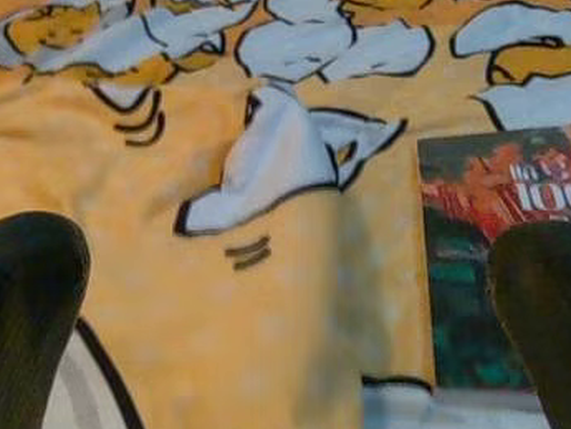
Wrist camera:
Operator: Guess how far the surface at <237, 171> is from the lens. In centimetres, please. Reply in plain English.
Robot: The range from the camera to the surface at <237, 171> is 37.4 cm.
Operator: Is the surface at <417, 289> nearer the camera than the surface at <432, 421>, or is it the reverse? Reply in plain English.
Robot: Of the surface at <417, 289> and the surface at <432, 421>, the lower depth value goes to the surface at <432, 421>.
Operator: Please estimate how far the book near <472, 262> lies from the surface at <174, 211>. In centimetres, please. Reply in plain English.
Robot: Straight-line distance, the book near <472, 262> to the surface at <174, 211>: 16.5 cm.
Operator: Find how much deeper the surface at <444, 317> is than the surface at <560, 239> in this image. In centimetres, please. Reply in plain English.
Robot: In this image, the surface at <444, 317> is behind the surface at <560, 239> by roughly 25.0 cm.
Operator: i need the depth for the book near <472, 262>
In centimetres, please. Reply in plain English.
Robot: Along the camera's viewing axis, the book near <472, 262> is 37.2 cm out.
